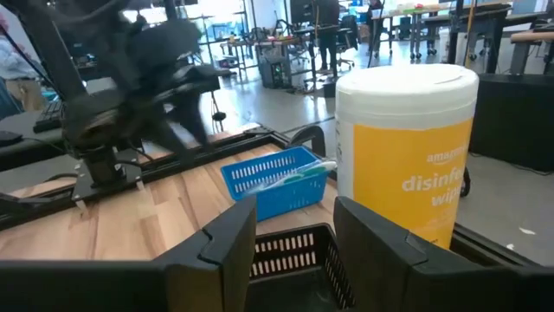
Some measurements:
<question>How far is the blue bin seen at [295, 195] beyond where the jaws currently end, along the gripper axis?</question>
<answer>About 28.3 centimeters.</answer>
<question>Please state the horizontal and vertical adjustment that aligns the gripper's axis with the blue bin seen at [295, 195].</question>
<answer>Right 2.0 centimeters; down 14.6 centimeters.</answer>
